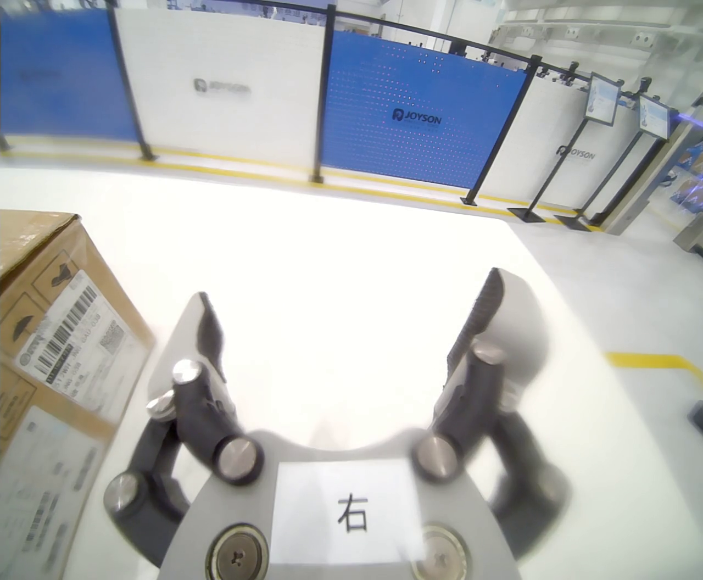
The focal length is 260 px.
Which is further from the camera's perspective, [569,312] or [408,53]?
[408,53]

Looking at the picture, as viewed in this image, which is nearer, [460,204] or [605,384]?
[605,384]

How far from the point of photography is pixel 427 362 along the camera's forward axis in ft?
1.06

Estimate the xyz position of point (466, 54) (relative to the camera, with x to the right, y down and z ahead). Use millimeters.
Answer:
(868, -1619, 1771)

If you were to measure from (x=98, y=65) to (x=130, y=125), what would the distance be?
1.471 feet

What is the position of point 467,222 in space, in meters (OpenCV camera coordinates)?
(0.268, -0.131, 0.570)

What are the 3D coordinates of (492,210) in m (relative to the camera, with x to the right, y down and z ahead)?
(1.399, -0.675, 2.451)

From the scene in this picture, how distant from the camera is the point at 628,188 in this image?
2316 millimetres

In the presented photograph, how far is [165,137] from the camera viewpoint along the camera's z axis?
2182 millimetres

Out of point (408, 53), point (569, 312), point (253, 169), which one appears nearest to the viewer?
point (569, 312)

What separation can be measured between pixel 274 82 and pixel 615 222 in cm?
338.2

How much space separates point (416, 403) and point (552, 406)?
0.578 ft

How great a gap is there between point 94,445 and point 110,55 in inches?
108.99

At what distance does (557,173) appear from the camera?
7.569 ft

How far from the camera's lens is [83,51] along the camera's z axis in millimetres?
1681

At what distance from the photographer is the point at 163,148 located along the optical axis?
2248mm

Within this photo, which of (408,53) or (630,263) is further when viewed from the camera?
(630,263)

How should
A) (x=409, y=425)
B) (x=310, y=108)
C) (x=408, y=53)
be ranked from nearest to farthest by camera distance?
(x=409, y=425) → (x=408, y=53) → (x=310, y=108)

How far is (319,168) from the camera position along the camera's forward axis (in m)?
2.31

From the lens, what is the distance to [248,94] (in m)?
1.95

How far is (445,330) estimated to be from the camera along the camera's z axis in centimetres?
36.1

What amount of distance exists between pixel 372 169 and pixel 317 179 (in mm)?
506

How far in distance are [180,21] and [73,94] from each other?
110.8 centimetres
